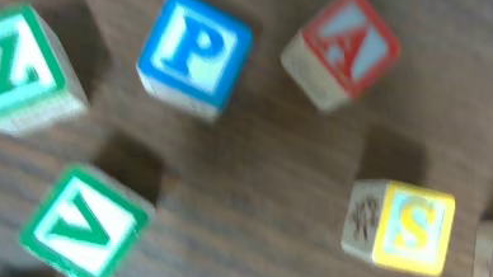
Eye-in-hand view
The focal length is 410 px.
**Question:** 6 centimetres: is the yellow-topped cube located at (x=397, y=230) wider than that? Yes or no?
**Answer:** no

**Question:** Find the distance between the yellow-topped cube located at (x=397, y=230) and the camera. A rough figure will do.
**Answer:** Depth: 15 centimetres.

